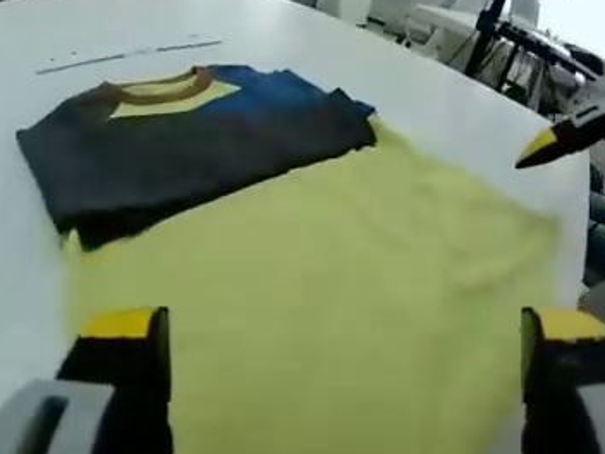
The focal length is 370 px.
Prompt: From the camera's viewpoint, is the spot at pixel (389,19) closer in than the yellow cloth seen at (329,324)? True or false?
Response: False

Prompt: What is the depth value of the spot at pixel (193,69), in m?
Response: The depth is 0.400 metres.

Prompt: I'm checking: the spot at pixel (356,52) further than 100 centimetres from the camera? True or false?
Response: False

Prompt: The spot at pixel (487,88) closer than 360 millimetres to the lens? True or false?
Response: False

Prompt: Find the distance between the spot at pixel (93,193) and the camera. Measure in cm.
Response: Close to 21.9 centimetres.

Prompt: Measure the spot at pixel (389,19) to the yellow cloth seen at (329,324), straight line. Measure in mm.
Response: Roughly 5075 millimetres in a straight line.

